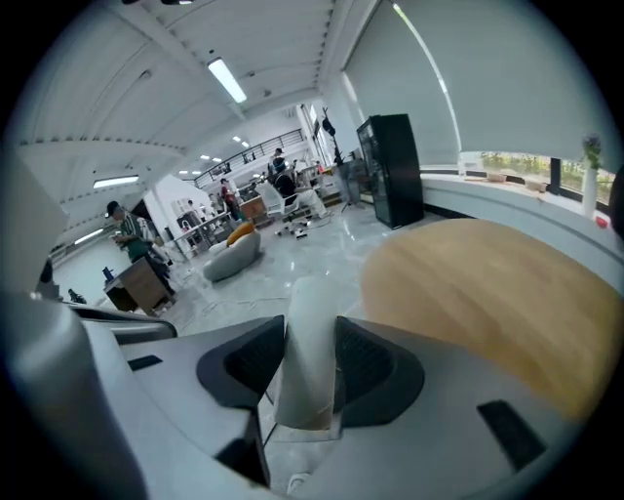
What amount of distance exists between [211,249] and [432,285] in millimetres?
1829

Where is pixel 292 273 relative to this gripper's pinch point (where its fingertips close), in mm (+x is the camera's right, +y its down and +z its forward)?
(-176, 184, 1178)

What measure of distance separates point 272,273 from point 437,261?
1.339 metres

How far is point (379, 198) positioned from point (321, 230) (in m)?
0.862

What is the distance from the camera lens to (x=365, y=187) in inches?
99.73

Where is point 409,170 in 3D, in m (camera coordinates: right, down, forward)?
(0.866, -0.691, 1.106)

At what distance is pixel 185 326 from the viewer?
103.9 cm

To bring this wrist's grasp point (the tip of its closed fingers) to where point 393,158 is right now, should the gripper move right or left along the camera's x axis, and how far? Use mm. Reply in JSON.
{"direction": "right", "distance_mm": 699}

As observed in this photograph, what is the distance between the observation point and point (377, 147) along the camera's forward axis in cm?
105.7

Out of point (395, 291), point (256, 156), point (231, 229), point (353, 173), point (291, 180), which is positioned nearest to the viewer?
point (395, 291)

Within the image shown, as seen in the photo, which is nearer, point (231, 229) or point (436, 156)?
point (436, 156)

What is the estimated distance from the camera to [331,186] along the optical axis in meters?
3.406

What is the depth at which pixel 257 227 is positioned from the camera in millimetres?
3687

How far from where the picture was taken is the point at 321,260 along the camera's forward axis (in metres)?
1.332

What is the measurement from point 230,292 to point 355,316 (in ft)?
4.034

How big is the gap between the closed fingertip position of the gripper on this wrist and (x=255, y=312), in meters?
1.045

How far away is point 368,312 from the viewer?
0.226 meters

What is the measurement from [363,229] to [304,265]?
0.785 meters

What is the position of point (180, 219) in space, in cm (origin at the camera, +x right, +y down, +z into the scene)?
(-392.0, -82.9, 349.4)

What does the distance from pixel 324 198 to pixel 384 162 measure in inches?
91.68

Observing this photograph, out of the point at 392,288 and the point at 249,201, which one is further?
the point at 249,201

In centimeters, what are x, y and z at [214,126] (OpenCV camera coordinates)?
(-231.3, -285.4, 252.6)

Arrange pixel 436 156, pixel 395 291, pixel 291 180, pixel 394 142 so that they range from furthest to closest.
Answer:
pixel 291 180 → pixel 436 156 → pixel 394 142 → pixel 395 291

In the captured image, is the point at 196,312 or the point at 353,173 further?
the point at 353,173

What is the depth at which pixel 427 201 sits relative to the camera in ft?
4.476

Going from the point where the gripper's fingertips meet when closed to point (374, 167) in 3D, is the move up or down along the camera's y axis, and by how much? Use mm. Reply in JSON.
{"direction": "up", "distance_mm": 810}

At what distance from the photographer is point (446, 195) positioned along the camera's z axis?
1.076 m
